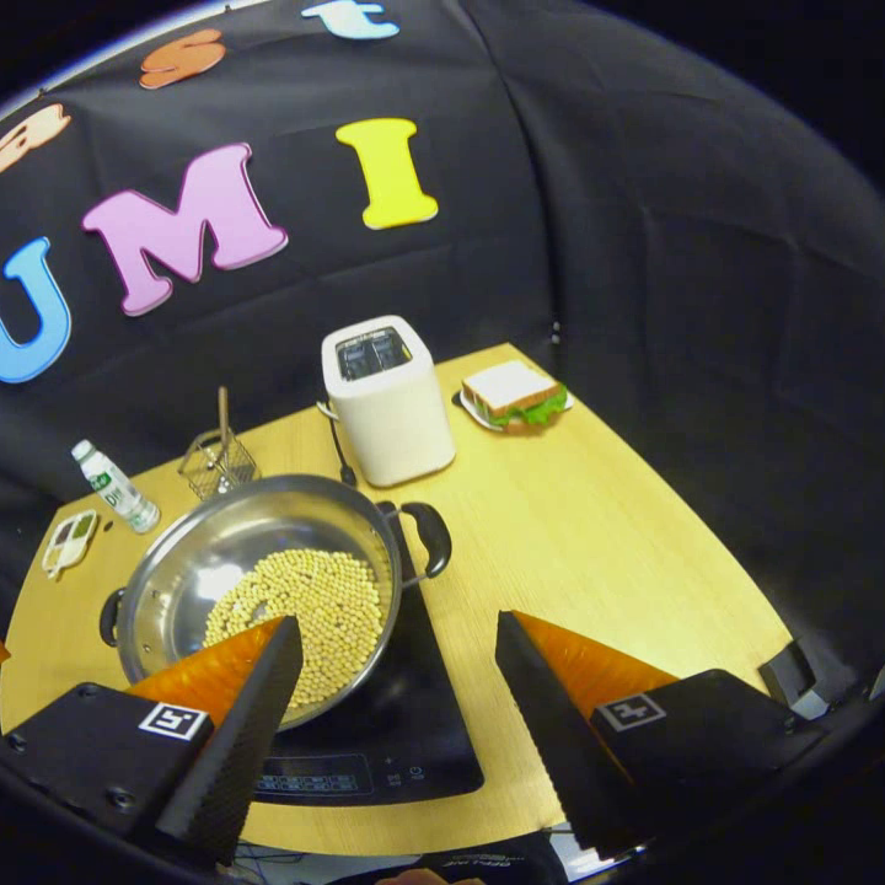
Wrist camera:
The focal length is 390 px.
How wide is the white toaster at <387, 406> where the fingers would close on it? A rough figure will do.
Close to 12 centimeters.
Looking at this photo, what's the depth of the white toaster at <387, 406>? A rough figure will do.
I'd estimate 42 centimeters.
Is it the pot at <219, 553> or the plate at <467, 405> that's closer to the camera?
The pot is closer to the camera.
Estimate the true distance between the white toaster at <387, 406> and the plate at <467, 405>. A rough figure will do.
I'd say 20 centimeters.
